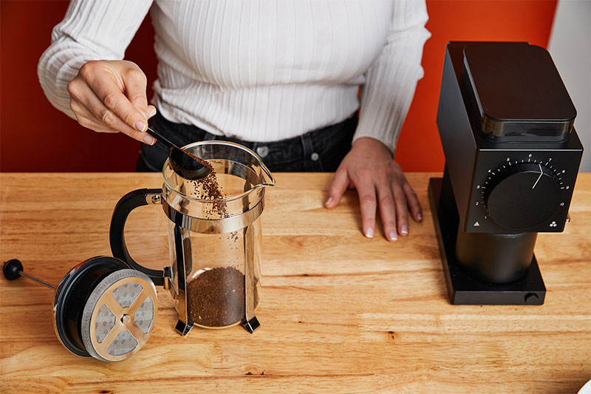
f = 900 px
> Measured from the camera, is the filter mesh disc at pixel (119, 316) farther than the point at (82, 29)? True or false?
false
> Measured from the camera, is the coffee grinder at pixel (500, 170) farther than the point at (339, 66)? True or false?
false
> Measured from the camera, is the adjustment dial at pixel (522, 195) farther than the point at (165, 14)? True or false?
false
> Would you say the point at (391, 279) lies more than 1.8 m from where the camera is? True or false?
false
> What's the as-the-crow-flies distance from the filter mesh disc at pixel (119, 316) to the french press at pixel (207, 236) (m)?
0.111 m
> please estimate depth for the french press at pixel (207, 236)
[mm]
860 mm
